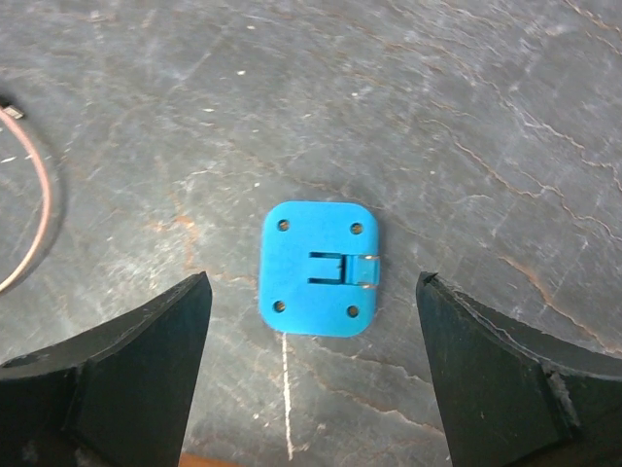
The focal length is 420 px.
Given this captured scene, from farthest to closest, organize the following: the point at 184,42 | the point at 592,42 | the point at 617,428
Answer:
the point at 184,42, the point at 592,42, the point at 617,428

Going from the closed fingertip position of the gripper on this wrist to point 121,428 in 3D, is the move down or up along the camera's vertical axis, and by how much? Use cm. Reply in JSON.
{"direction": "down", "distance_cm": 2.1}

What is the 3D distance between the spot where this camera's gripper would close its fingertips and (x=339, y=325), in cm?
5.9

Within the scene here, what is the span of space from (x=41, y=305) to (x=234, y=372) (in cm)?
11.9

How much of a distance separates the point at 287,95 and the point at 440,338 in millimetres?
157

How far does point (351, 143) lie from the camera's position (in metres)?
0.221

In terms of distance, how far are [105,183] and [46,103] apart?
0.202 feet

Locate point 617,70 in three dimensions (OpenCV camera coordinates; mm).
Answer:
(153, -81, 205)

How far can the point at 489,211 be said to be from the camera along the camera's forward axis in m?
0.210

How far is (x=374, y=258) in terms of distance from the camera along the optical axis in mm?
203

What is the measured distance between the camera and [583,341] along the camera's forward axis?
0.201 meters

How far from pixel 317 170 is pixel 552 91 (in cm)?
12.5

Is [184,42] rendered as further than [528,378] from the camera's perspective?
Yes

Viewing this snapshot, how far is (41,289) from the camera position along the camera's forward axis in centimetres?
24.0

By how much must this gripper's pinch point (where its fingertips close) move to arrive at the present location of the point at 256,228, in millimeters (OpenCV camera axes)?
(-30, -20, 76)

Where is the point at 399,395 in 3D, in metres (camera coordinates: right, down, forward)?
(0.045, 0.082, 0.211)

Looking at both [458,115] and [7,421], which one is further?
[458,115]

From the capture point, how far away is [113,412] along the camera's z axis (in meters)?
0.079

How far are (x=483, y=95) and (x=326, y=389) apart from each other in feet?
0.561

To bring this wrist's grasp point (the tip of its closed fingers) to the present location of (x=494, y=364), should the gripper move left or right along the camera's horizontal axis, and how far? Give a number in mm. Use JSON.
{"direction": "right", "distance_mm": 37}

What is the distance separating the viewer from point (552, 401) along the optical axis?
0.064 meters

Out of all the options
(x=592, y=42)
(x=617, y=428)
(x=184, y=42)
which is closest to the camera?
(x=617, y=428)

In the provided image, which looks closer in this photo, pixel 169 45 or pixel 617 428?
pixel 617 428

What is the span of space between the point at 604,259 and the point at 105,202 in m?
0.263

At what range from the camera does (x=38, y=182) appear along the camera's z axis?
9.60 inches

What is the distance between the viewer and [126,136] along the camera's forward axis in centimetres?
23.8

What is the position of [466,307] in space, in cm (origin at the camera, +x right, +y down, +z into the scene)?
(4.0, 1.9, 10.6)
